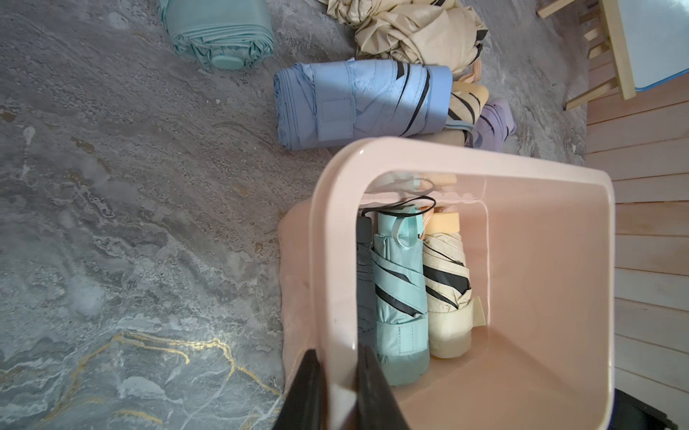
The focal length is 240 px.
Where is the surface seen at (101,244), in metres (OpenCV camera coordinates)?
(-0.154, 0.015, 0.157)

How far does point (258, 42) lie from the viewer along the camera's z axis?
0.551 feet

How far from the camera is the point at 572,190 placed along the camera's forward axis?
18.6cm

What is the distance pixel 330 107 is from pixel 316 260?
135 millimetres

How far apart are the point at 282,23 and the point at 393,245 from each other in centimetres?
20.6

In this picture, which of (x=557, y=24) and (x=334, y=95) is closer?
(x=334, y=95)

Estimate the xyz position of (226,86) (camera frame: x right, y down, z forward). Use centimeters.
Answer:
(-8.9, -9.9, 19.1)

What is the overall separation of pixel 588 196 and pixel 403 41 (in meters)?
0.190

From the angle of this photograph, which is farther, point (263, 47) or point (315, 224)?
point (263, 47)

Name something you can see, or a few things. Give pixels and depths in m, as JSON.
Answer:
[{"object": "pale pink plastic storage box", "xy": [484, 159], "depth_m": 0.112}]

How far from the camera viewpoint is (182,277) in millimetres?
179

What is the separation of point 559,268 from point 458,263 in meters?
0.080

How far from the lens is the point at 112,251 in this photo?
160 mm

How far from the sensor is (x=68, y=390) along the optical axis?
150 mm

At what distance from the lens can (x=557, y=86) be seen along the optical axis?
0.477 meters

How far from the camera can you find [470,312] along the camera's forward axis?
25.1 centimetres

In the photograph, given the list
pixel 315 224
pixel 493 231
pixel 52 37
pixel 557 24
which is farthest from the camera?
pixel 557 24

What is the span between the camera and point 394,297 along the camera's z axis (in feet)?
0.666
